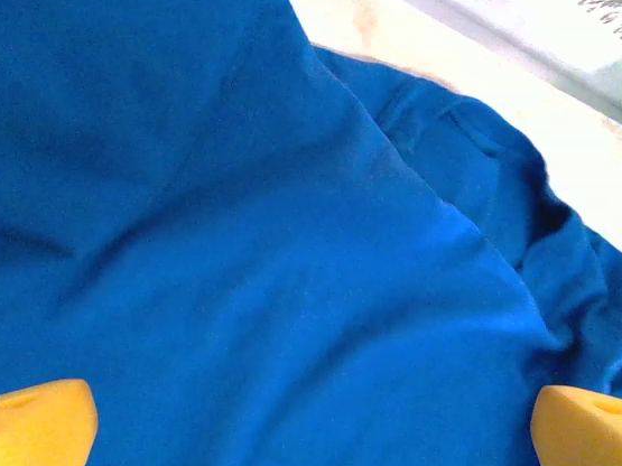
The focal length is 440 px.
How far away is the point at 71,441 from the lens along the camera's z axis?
85 mm

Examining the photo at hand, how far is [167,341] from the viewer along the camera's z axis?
0.15m

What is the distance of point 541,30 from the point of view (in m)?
0.37

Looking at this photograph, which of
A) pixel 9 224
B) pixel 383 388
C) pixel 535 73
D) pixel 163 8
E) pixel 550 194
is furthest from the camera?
pixel 535 73

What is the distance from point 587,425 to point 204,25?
190 mm

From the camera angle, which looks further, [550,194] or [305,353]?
[550,194]

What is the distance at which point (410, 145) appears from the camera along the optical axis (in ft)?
0.80

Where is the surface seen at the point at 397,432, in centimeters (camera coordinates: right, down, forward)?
(4.1, 9.5, 20.7)

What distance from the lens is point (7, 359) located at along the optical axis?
5.13 inches

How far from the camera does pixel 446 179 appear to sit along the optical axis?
0.854 ft

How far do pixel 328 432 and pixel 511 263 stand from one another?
0.535ft

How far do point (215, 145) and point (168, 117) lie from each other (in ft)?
0.07

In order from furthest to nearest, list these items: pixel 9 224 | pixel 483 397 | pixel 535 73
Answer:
pixel 535 73
pixel 483 397
pixel 9 224

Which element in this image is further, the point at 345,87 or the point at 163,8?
the point at 345,87

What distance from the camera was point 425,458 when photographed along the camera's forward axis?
21.4 cm

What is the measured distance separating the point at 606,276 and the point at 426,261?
0.19 metres

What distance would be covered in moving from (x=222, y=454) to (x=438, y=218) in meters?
0.15

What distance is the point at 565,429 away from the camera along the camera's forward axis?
82mm

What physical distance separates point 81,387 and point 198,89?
12.9cm

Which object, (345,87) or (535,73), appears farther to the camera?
(535,73)

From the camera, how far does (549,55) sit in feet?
1.29

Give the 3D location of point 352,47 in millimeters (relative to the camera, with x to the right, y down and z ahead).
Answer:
(23, -104, 250)

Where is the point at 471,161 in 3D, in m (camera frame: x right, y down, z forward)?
(0.100, -0.044, 0.275)
